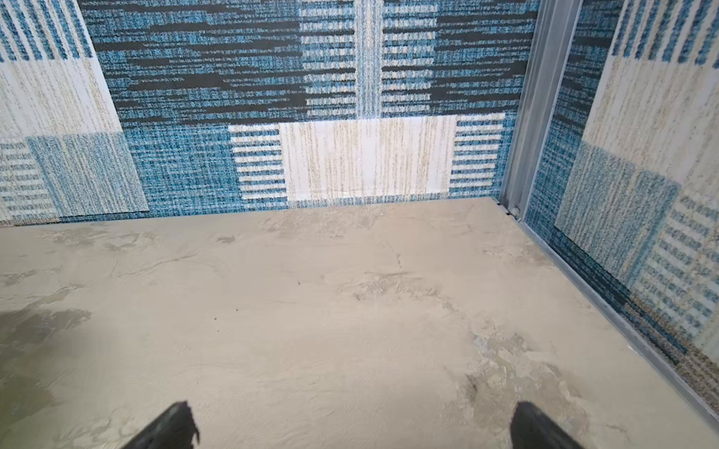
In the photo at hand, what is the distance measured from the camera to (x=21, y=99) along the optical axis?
1.372 ft

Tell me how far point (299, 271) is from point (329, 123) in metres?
0.218

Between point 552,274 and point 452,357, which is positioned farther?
point 552,274

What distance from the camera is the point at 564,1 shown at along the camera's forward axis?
41.0 cm

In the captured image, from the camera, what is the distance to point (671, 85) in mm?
301

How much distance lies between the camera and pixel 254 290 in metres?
0.327

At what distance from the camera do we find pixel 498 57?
1.485ft

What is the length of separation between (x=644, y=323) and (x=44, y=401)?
532mm

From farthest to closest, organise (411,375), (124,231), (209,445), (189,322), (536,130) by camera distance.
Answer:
(536,130) > (124,231) > (189,322) > (411,375) > (209,445)

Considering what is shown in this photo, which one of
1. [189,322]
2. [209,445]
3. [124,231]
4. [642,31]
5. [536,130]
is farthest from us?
[536,130]

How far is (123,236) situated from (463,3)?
0.516 m

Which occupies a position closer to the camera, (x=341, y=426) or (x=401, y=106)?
(x=341, y=426)

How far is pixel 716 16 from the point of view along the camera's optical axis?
0.871ft

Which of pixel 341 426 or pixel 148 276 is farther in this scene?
pixel 148 276

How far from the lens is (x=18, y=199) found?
46.8cm

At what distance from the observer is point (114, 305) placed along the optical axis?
310 mm

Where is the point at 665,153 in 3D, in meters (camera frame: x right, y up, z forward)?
(0.281, 0.060, 0.308)

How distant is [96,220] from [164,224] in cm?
15.2

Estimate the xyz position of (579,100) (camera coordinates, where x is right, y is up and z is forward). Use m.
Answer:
(0.267, 0.140, 0.408)

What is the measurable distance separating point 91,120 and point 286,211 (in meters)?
0.284

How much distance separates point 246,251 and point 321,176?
0.170 m

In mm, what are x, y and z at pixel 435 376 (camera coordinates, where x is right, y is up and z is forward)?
(58, -109, 244)

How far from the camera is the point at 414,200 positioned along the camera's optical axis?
0.533m
